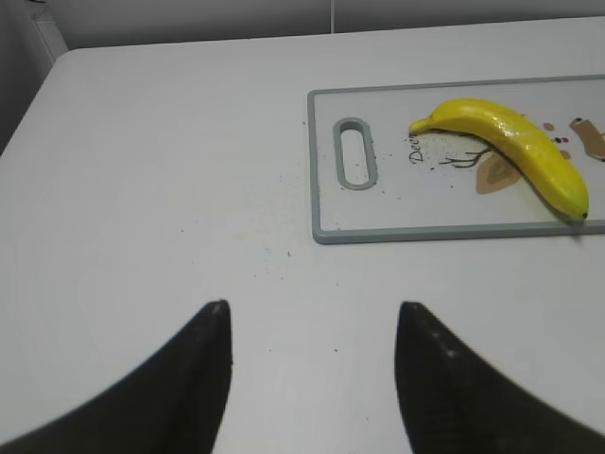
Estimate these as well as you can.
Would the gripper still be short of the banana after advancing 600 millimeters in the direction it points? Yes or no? no
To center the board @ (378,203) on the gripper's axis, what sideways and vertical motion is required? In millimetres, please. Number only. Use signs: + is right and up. (65, -72)
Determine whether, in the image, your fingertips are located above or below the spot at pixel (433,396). above
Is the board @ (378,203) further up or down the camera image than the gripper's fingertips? up
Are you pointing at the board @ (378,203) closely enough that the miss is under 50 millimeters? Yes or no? no
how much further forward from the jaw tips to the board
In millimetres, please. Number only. 311
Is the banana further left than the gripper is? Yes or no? no
